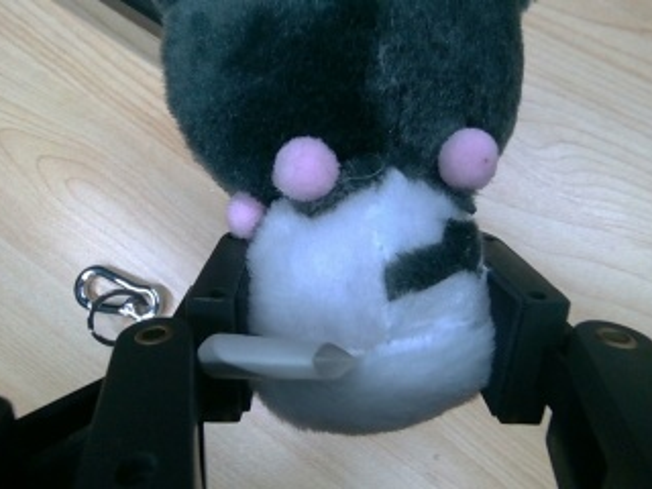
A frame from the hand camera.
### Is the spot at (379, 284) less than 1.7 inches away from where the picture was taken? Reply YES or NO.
NO

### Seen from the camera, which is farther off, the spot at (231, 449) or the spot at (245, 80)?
the spot at (231, 449)

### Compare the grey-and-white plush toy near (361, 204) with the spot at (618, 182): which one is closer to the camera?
the grey-and-white plush toy near (361, 204)

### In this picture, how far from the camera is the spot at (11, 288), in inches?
9.2 inches

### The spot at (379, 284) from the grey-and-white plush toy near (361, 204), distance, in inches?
0.6 inches

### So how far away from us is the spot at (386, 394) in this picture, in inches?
3.0 inches

